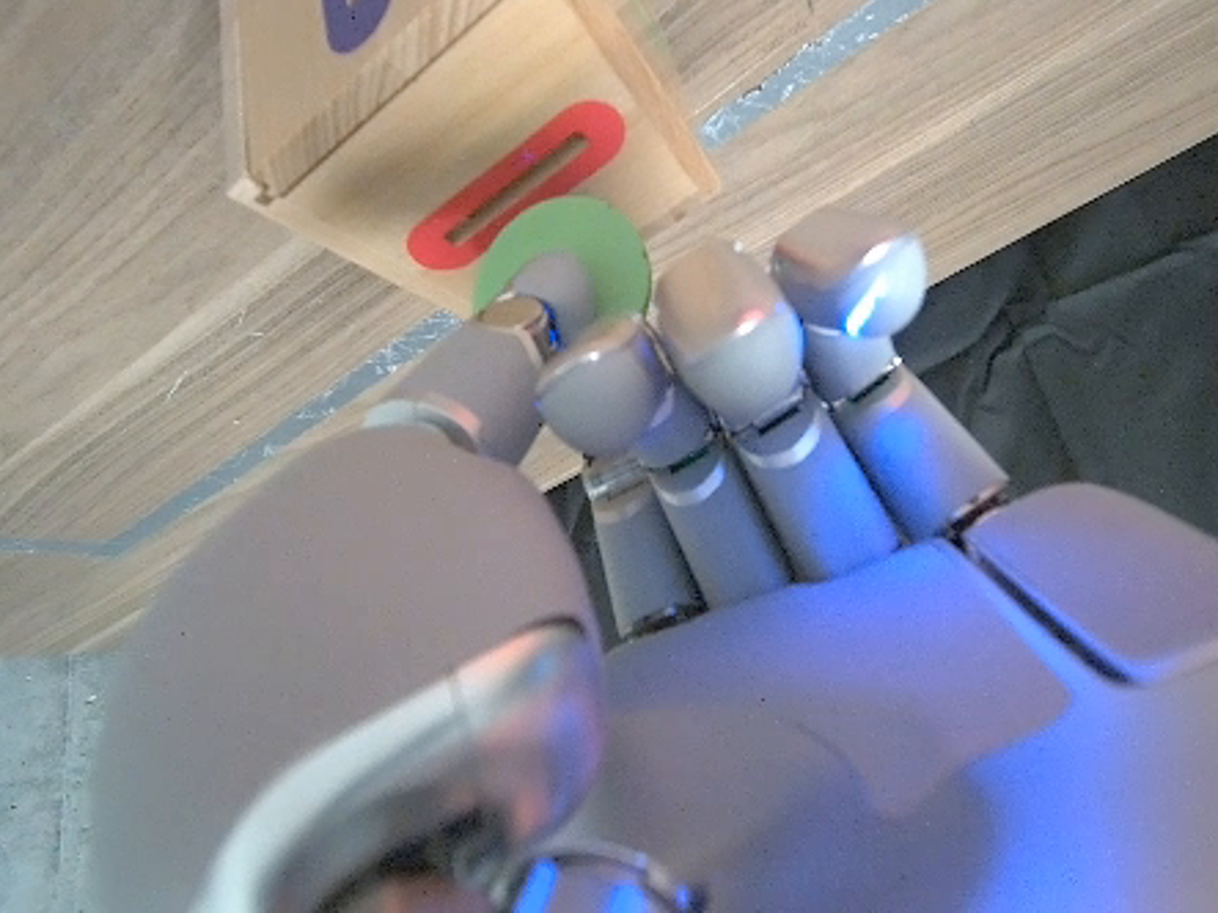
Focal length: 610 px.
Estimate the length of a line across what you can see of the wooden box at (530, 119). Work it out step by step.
True size ≈ 10.5 cm
Edges: (235, 119), (691, 119)
Size in pixels = 691 - 235 = 456 px
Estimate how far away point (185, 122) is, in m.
0.198
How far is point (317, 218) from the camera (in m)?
0.142
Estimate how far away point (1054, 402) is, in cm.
45.2
